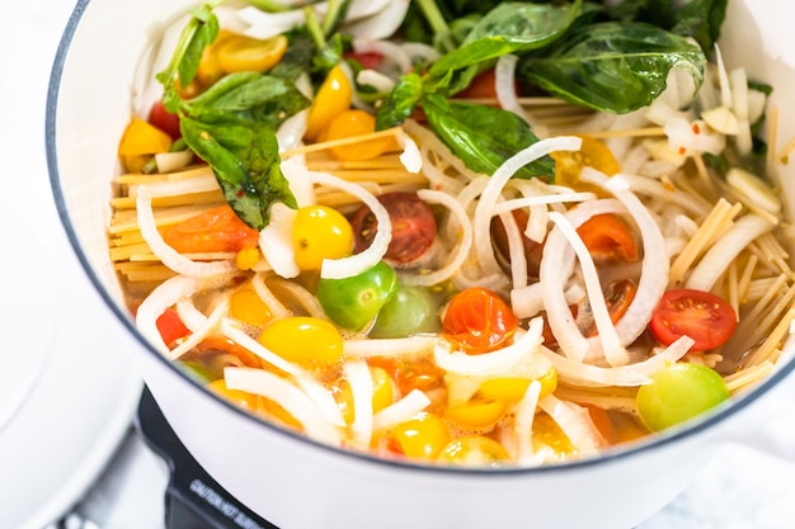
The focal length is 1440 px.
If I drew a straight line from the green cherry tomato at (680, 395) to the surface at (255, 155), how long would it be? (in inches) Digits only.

6.6

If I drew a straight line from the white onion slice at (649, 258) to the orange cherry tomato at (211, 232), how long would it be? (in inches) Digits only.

6.0

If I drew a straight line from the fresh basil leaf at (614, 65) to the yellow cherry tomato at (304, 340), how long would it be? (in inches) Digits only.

6.2

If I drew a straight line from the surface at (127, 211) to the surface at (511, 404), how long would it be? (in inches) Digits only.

5.9

